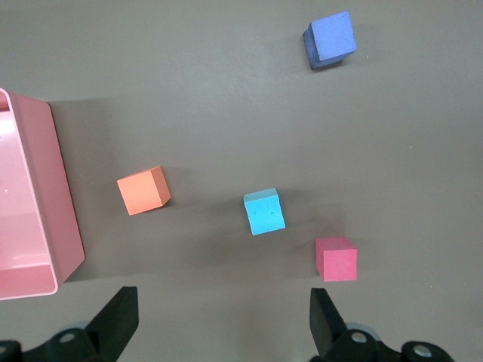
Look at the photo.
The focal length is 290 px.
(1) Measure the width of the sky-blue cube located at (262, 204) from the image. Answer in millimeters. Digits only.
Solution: 55
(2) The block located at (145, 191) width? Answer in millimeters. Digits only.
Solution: 76
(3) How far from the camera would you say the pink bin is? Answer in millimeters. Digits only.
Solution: 438
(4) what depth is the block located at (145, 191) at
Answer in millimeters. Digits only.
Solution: 480
